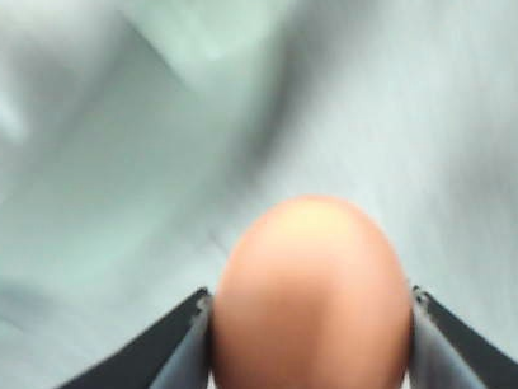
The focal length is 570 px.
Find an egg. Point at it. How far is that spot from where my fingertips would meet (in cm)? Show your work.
Where the fingertips would meet: at (316, 302), depth ~ 13.4 cm
Egg: at (311, 313), depth ~ 10.6 cm
Forward = object depth - fingertip depth = 10.6 - 13.4 = -2.8 cm
Right of the fingertips ~ -0.1 cm
Down from the fingertips ~ -0.3 cm
Distance = sqrt(forward**2 + right**2 + down**2) = sqrt((-2.8)**2 + (-0.1)**2 + (-0.3)**2) = 2.8 cm
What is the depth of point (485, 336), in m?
0.241
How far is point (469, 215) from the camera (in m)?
0.250
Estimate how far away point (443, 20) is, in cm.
26.7
